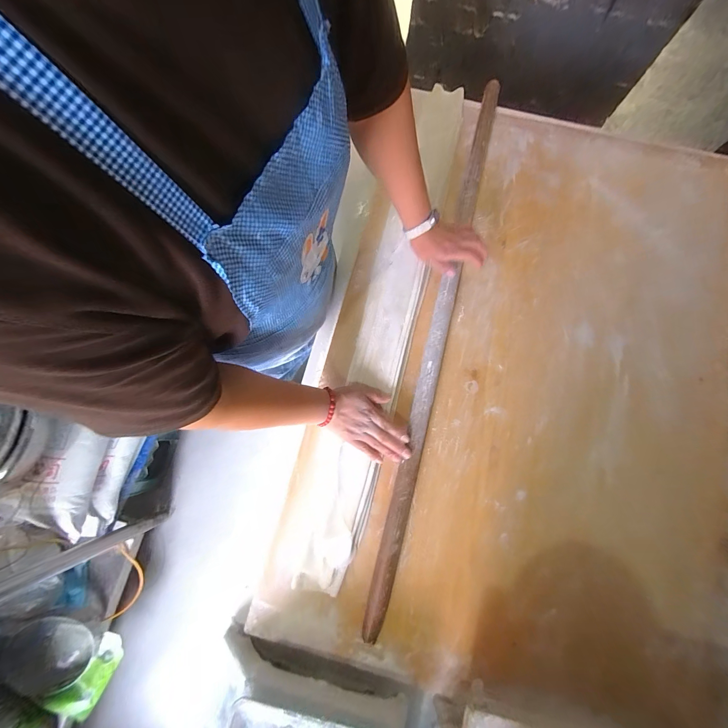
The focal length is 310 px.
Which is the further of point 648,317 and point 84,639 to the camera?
point 84,639

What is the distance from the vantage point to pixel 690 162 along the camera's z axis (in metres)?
0.698

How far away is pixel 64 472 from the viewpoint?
806 mm

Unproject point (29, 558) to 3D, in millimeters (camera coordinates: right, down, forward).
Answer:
(-1078, 625, 987)

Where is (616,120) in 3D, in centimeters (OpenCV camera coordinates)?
(135.9, -131.1, 164.9)

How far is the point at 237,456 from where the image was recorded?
1.560 metres

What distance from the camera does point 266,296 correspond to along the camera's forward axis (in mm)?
286

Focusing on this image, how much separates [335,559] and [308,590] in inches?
2.76

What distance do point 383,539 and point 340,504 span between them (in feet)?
0.311

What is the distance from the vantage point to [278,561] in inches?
21.16

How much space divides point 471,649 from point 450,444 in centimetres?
33.2

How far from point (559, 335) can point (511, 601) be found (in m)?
0.509

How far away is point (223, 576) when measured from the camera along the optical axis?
4.283 ft

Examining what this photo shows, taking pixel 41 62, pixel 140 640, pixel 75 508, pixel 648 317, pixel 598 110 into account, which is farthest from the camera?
pixel 140 640

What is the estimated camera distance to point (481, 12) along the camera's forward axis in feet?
3.416

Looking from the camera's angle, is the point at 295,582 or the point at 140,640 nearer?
the point at 295,582

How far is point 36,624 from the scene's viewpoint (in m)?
1.006

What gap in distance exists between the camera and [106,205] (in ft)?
0.497

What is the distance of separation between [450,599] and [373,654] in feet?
0.507

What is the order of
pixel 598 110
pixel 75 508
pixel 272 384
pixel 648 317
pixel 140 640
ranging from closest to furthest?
pixel 272 384, pixel 648 317, pixel 75 508, pixel 598 110, pixel 140 640

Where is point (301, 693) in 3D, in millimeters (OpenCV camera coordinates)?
(-93, 493, 458)

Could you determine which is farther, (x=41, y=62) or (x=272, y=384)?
(x=272, y=384)

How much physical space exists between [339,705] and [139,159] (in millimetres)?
686
